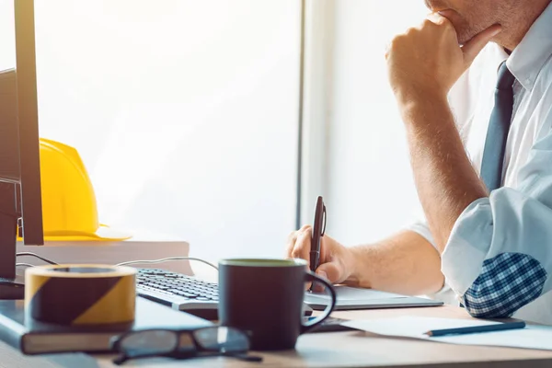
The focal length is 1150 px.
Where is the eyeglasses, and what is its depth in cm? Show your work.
Pixel: (183, 344)
Edges: (111, 344), (247, 342)
Span in the image = √((247 − 111)² + (344 − 342)²) = 136 px
True span ≈ 12.1 cm
Distance from the camera = focal length × true span ÷ span in the image = 1150 × 12.1 ÷ 136 = 102.3 cm
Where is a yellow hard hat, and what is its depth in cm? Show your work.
Pixel: (69, 197)
Edges: (45, 139), (86, 239)
Span in the image = √((86 − 45)² + (239 − 139)²) = 108 px
True span ≈ 18.1 cm
Distance from the camera = focal length × true span ÷ span in the image = 1150 × 18.1 ÷ 108 = 192.7 cm
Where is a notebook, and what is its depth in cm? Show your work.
Pixel: (365, 300)
Edges: (304, 298), (441, 302)
Span in the image = √((441 − 304)² + (302 − 298)²) = 137 px
True span ≈ 17.7 cm
Distance from the camera = focal length × true span ÷ span in the image = 1150 × 17.7 ÷ 137 = 148.6 cm
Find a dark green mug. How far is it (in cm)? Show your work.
Pixel: (268, 300)
Edges: (219, 283), (327, 317)
Span in the image = √((327 − 219)² + (317 − 283)²) = 113 px
True span ≈ 10.4 cm
Distance from the camera = focal length × true span ÷ span in the image = 1150 × 10.4 ÷ 113 = 105.8 cm
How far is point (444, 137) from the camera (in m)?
1.60
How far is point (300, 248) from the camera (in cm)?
170.0
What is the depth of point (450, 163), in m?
1.56
